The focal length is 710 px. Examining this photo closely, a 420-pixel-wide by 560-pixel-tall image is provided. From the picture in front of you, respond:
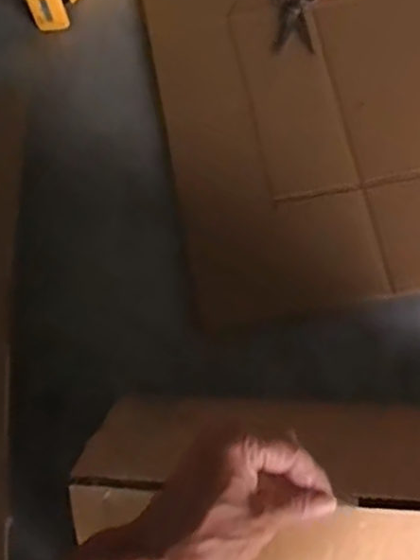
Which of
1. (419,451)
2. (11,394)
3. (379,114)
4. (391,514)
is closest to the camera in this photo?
(391,514)

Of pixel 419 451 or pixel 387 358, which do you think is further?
pixel 387 358

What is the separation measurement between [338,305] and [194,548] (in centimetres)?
36.4

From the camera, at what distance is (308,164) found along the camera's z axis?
30.02 inches

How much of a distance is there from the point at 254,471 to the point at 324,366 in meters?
0.31

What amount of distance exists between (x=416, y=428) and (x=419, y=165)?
29.5cm

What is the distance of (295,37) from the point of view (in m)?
0.82

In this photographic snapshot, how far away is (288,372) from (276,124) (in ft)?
0.90

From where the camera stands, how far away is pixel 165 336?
702 millimetres

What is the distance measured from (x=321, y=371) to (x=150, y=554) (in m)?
0.36

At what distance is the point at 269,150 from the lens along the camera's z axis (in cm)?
77.1

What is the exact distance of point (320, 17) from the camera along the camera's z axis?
0.81 meters

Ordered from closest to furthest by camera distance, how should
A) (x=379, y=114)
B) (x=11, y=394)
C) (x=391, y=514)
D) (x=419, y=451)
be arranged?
1. (x=391, y=514)
2. (x=419, y=451)
3. (x=11, y=394)
4. (x=379, y=114)

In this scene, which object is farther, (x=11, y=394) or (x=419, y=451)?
(x=11, y=394)

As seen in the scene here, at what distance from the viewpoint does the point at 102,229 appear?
0.74 meters

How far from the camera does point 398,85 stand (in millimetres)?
791

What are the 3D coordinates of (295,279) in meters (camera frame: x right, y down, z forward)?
(0.087, 0.000, 0.711)

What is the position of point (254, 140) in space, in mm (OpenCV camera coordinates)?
(50, -153, 777)

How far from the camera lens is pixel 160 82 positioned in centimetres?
81.0

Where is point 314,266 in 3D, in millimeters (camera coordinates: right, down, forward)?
(107, -14, 715)

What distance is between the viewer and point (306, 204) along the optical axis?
0.74 metres

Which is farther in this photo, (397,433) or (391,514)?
(397,433)

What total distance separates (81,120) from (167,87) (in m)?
0.10
